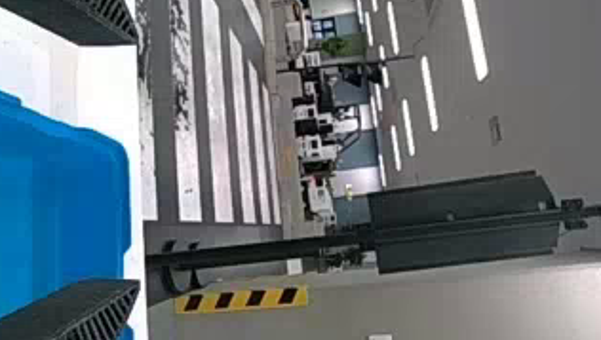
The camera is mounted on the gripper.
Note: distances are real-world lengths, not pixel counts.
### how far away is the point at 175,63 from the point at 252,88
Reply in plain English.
About 8.7 feet apart.

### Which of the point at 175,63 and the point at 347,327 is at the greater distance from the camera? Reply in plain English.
The point at 175,63, I'd say.

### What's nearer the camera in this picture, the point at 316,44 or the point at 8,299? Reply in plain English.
The point at 8,299, it seems.

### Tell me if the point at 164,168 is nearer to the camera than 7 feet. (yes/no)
No

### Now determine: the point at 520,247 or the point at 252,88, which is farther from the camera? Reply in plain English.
That's the point at 252,88.

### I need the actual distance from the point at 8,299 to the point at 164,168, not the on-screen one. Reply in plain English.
They're about 7.3 feet apart.

